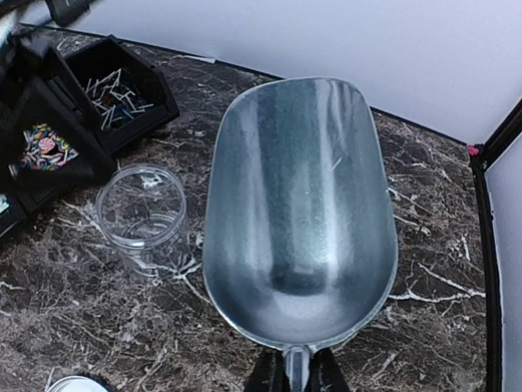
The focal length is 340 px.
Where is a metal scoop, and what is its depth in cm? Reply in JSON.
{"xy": [300, 246], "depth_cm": 11.5}
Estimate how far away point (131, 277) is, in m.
0.34
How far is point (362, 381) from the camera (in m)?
0.32
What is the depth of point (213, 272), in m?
0.10
